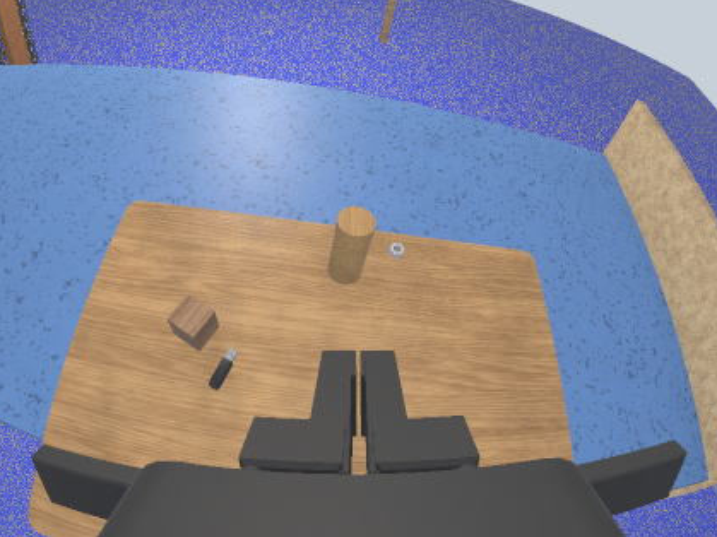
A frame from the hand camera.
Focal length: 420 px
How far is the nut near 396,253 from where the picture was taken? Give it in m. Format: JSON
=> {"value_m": 0.494}
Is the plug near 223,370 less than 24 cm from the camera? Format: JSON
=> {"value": false}
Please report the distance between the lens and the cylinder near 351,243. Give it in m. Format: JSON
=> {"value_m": 0.407}
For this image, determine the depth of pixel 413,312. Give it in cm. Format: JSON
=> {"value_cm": 46.3}
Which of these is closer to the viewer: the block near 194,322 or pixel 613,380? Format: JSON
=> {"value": "block near 194,322"}
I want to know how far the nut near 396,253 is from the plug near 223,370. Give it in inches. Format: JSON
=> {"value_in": 9.4}
